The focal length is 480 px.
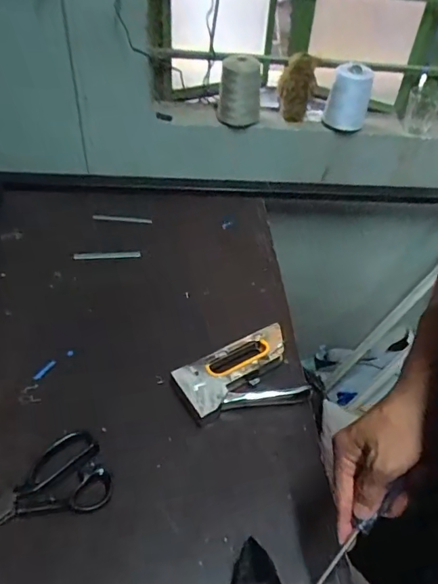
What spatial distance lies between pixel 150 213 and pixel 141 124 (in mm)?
178

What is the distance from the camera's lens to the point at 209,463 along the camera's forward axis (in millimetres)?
571

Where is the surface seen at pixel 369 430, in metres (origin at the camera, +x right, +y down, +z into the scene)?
(0.127, 0.116, 0.396)

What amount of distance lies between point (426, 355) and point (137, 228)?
1.977 ft

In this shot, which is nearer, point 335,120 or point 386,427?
point 386,427

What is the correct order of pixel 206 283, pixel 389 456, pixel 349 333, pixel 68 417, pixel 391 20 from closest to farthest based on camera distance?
pixel 389 456
pixel 68 417
pixel 206 283
pixel 391 20
pixel 349 333

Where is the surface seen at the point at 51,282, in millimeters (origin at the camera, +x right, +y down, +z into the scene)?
(-263, -15, 779)

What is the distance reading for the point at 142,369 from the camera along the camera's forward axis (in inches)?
26.87

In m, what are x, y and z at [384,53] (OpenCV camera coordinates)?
(0.355, -0.509, 1.026)

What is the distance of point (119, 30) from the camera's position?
835 millimetres

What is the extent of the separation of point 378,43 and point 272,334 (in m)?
0.70

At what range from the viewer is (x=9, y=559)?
19.17 inches

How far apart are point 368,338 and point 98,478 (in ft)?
3.10

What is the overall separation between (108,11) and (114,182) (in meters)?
0.29

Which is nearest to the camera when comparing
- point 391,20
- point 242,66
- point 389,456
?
point 389,456

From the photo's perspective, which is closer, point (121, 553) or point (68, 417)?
point (121, 553)

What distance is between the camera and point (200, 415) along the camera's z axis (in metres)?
0.61

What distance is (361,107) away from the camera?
92.3 cm

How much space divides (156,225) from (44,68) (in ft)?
1.07

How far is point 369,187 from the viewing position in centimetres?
99.5

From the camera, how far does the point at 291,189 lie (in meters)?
0.97

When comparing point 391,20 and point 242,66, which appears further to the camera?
point 391,20

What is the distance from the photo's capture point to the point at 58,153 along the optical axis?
1.08m
